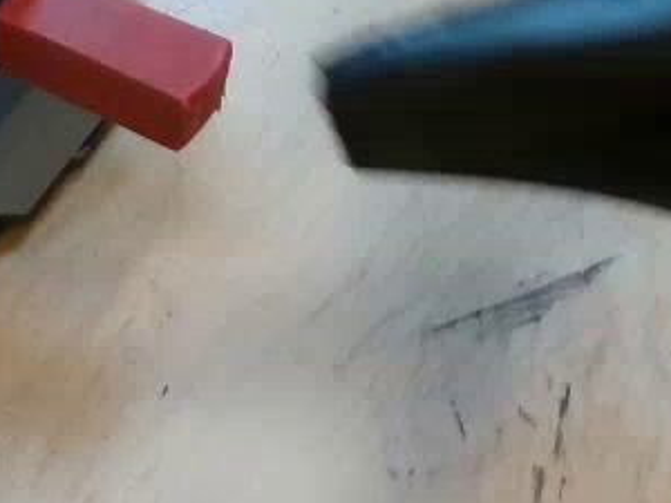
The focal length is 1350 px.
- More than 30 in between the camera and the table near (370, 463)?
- No.
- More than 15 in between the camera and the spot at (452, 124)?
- No.
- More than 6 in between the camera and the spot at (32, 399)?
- Yes.
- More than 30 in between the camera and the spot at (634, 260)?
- No.
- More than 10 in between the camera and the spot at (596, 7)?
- No.
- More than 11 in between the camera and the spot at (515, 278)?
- Yes.
